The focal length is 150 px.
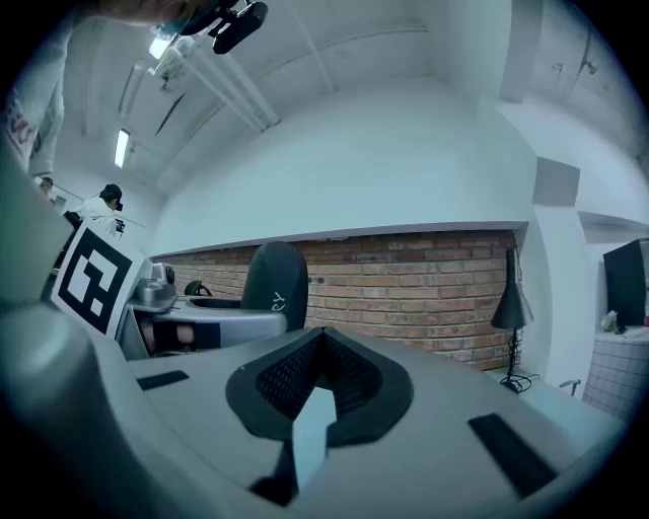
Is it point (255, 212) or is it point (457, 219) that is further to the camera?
point (255, 212)

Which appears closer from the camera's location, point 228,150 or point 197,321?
point 197,321

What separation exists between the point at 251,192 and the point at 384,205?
102.4 cm

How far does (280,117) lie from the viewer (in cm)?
144.1

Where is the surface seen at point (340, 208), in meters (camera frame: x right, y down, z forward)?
(0.079, -0.244, 0.763)

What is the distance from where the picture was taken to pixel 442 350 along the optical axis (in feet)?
1.71

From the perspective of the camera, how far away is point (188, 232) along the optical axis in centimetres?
150.7

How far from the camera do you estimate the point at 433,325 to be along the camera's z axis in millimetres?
568

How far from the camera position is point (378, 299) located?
2.284ft

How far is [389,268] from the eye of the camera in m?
0.71

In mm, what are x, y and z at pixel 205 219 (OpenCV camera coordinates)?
(-1260, -386, 1360)

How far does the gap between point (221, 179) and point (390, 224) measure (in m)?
1.84

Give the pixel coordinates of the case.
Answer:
[275, 289]

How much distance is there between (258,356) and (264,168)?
144.0 cm

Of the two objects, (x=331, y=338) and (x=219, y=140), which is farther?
(x=219, y=140)

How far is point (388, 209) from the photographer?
0.66 meters

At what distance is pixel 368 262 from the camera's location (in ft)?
2.50

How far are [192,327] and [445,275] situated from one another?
0.84 meters
